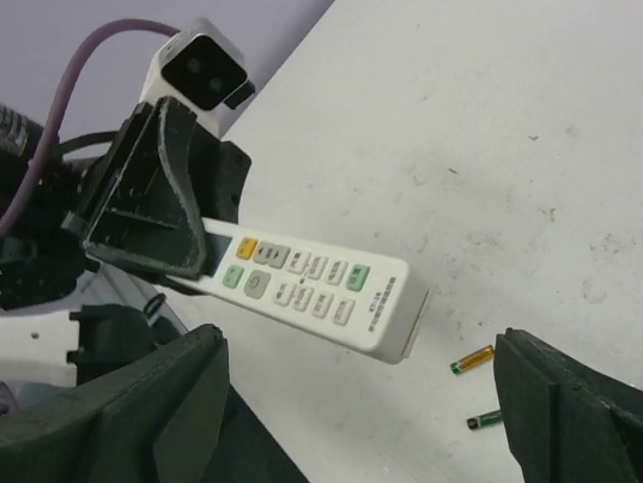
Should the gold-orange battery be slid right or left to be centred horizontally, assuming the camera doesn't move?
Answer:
left
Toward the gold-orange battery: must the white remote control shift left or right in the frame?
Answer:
right
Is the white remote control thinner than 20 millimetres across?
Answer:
No
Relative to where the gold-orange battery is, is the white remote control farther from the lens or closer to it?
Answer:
closer
